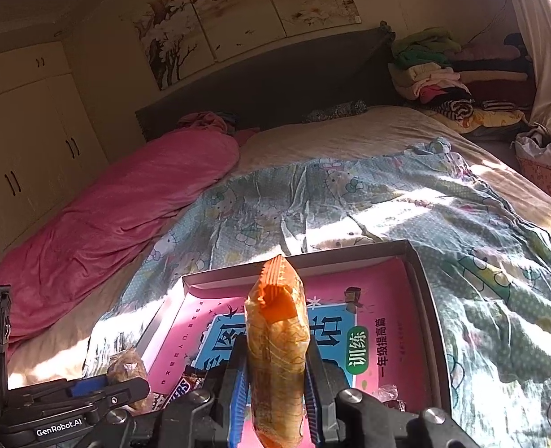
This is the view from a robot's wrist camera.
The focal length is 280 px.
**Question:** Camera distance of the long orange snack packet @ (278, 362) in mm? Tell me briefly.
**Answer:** I'd say 88 mm.

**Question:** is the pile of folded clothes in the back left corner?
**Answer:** no, it's at the back right

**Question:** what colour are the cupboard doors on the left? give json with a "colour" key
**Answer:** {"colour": "white"}

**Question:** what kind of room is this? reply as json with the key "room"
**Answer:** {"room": "bedroom"}

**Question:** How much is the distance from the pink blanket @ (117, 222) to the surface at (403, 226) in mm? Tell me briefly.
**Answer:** Just about 656 mm.

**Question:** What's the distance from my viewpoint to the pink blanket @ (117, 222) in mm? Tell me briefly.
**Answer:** It's about 642 mm away.

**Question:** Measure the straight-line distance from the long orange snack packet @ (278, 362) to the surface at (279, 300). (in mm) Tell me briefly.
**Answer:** Just about 23 mm.

